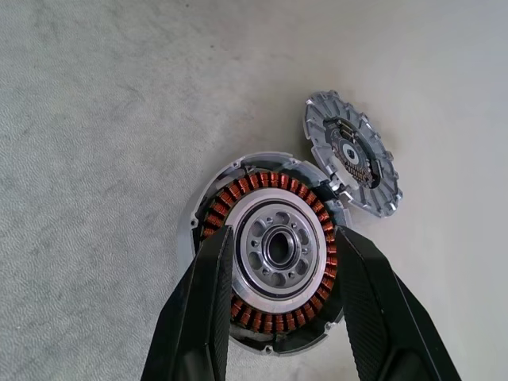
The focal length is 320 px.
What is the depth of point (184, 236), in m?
0.13
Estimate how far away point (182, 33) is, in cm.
17.6
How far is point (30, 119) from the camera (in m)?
0.13
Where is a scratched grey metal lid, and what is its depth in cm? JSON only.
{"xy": [350, 151], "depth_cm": 20.1}
